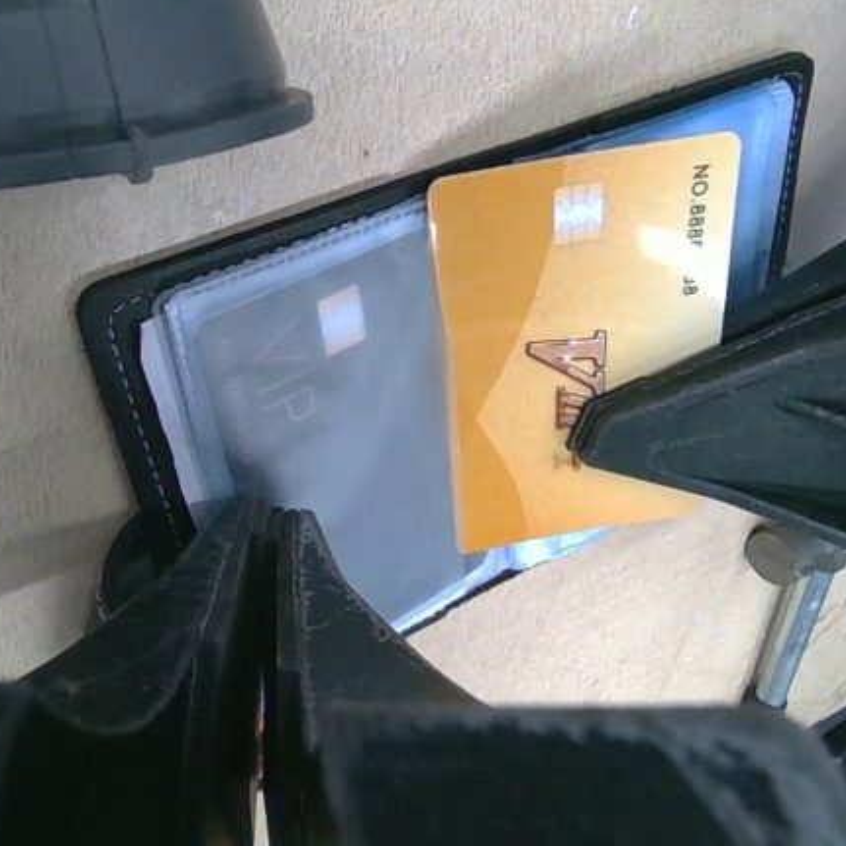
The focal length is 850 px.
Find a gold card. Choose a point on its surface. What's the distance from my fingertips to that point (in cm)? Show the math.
Where the fingertips would meet: at (267, 521), depth ≈ 14.8 cm
Gold card: at (580, 238), depth ≈ 15.0 cm
Forward = object depth - fingertip depth = 15.0 - 14.8 = 0.2 cm
Right of the fingertips ≈ 5.5 cm
Down from the fingertips ≈ -5.0 cm
Straight-line distance = √(forward² + right² + down²) = √(0.2² + 5.5² + (-5.0)²) = 7.4 cm
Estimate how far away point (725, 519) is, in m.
0.25
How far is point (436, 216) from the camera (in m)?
0.15
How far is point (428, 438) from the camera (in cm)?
16.4
